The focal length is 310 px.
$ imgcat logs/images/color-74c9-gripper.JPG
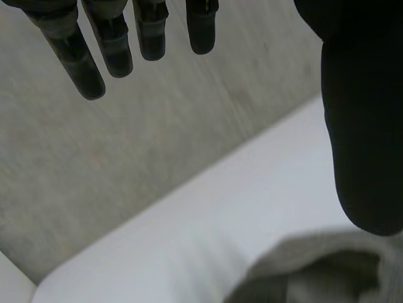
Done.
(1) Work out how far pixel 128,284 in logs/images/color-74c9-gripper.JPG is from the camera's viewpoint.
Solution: 497 millimeters.
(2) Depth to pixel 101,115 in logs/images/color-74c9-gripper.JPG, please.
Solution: 628 millimeters.
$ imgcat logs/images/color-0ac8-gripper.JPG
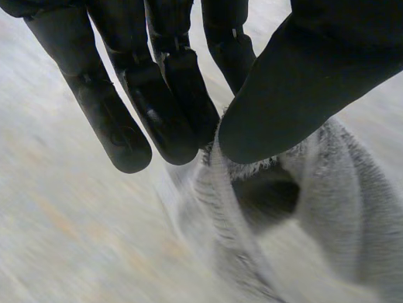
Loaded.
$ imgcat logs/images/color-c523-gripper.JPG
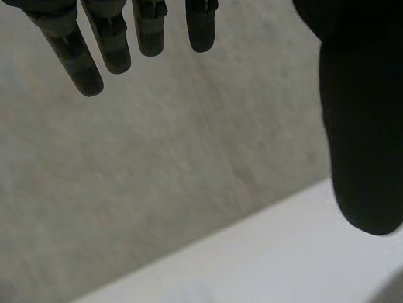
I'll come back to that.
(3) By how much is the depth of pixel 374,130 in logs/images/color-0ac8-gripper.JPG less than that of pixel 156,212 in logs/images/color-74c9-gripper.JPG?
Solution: 98 millimeters.
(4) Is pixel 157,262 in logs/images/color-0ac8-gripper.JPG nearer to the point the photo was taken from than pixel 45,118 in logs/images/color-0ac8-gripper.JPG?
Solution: Yes.
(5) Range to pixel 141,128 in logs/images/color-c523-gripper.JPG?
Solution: 663 millimeters.
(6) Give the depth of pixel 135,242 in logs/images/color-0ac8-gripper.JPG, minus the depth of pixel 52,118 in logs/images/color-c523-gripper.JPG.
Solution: -105 millimeters.
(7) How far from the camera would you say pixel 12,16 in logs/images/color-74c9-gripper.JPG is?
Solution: 557 millimeters.
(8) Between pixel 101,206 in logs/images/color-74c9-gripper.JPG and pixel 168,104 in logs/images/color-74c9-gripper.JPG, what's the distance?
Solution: 264 millimeters.
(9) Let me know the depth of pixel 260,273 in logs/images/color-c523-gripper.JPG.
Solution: 531 millimeters.
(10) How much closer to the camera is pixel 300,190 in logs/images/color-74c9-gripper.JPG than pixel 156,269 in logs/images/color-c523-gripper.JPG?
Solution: 157 millimeters.
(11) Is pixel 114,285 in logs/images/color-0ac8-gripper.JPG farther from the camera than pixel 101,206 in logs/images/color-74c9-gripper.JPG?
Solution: No.
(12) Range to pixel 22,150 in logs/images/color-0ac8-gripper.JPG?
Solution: 594 millimeters.
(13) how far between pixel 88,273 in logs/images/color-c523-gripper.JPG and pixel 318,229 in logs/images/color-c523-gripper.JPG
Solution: 498 millimeters.
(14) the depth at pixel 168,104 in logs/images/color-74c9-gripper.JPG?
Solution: 661 millimeters.
